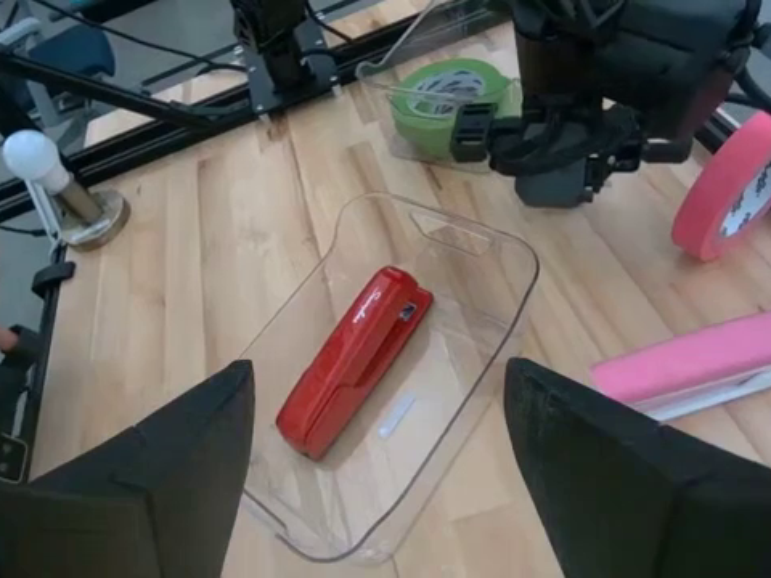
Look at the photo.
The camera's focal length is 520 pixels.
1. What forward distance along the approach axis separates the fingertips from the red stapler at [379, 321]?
Approximately 29.2cm
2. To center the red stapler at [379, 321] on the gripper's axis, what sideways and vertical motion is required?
2.6cm to the right, then 11.5cm down
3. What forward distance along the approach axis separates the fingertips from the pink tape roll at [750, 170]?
Approximately 25.8cm
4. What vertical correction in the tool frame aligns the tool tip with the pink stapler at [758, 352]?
9.3cm down
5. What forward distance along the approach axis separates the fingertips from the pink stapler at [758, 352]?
Approximately 19.4cm
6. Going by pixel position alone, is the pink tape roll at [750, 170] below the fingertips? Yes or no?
No
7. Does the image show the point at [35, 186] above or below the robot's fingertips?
Above
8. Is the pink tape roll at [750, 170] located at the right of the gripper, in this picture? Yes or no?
Yes
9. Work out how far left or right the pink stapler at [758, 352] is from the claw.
25.5cm to the right
